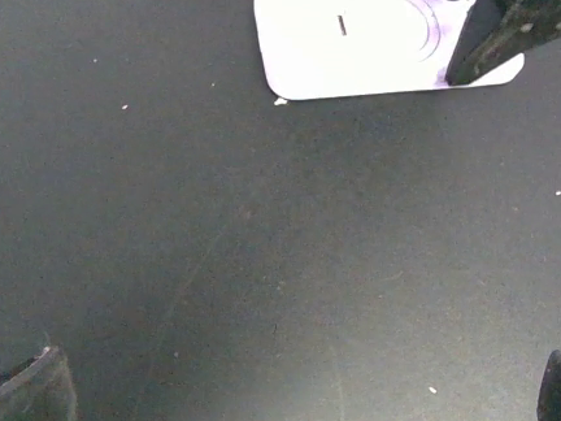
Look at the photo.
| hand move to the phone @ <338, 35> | Right 2 centimetres, up 3 centimetres, forward 23 centimetres. |
